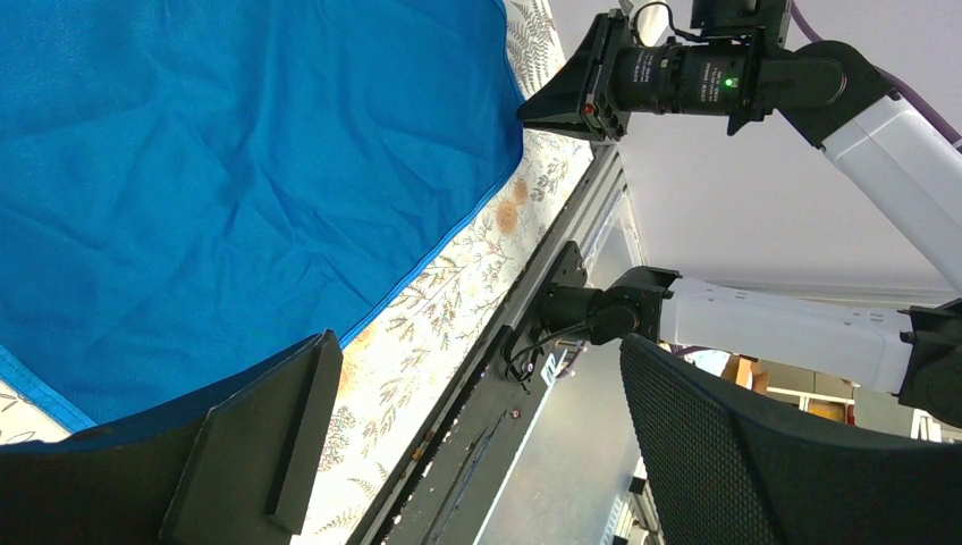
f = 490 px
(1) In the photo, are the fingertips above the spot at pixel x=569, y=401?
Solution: yes
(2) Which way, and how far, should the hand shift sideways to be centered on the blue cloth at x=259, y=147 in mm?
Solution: 139 millimeters to the left
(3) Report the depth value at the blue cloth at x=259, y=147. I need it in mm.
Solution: 306 millimeters
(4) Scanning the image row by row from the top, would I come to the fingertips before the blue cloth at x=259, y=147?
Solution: no
